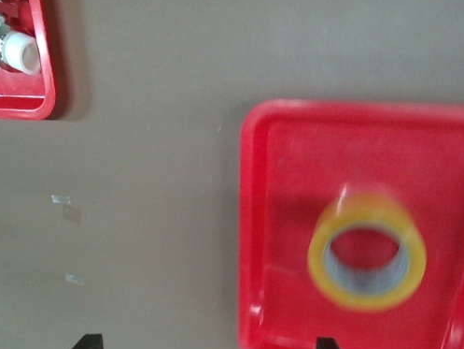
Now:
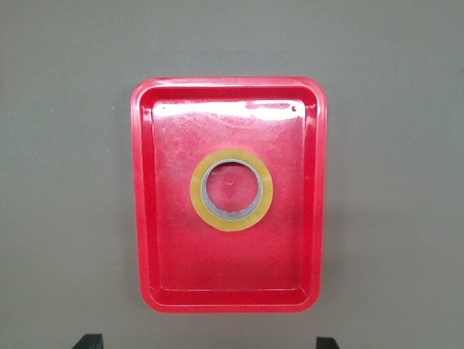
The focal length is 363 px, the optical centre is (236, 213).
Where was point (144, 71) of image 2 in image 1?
[262, 83]
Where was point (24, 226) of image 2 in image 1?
[121, 248]
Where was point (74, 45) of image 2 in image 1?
[175, 46]
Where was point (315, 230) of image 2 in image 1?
out of view
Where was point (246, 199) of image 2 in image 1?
[380, 259]
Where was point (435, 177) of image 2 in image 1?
out of view
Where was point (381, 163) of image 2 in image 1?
out of view
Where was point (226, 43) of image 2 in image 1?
[386, 44]
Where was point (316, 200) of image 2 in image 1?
out of view
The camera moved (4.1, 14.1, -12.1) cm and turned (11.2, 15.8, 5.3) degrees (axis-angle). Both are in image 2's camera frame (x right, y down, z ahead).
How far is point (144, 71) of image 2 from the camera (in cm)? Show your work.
Same point in image 1: (262, 83)
Lens distortion: small
With the camera's turn undone = (262, 83) rotated by (-11.2, -15.8, -5.3) degrees = (153, 160)
Parallax in y = 160 - 71 = 89 px
Pixels from centre = 160 - 213 = -53 px
Depth = (focal length × move down - pixels from centre × move ahead) / parallax = (363 × 14.1 - (-53) × (-12.1)) / 89 = (5118.3 - 641.3) / 89 = 4477 / 89 = 50.3 cm
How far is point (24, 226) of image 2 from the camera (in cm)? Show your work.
Same point in image 1: (121, 248)
Lens distortion: small
With the camera's turn undone = (121, 248) rotated by (-11.2, -15.8, -5.3) degrees = (-4, 351)
Parallax in y = 351 - 226 = 125 px
Pixels from centre = 351 - 213 = 138 px
Depth = (focal length × move down - pixels from centre × move ahead) / parallax = (363 × 14.1 - 138 × (-12.1)) / 125 = (5118.3 - (-1669.8)) / 125 = 6788.1 / 125 = 54.3 cm
